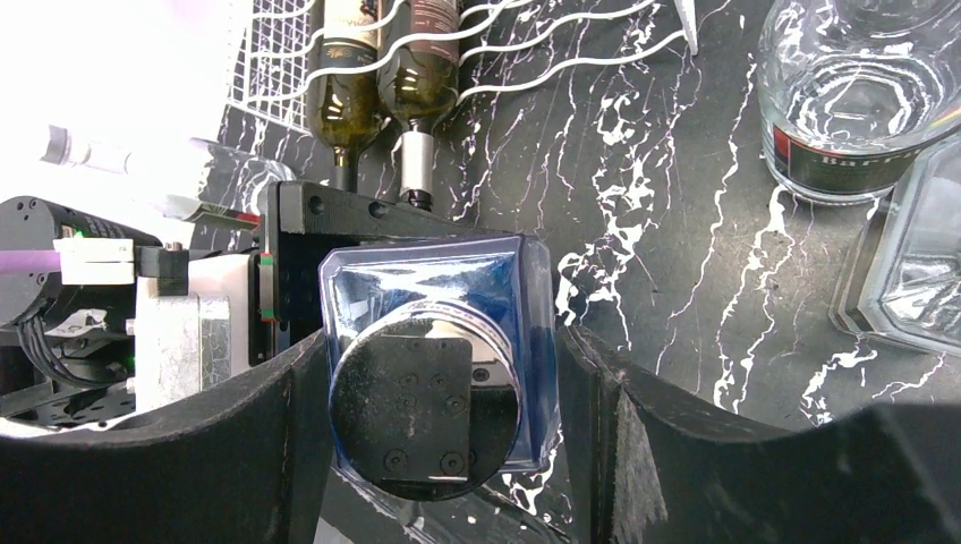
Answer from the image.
### What lateral offset separates the wine bottle at column 341, row 95 from the gripper's fingertips?
121 mm left

### would 600 mm of forward travel leave the gripper short of the wine bottle at column 341, row 95
(yes/no)
No

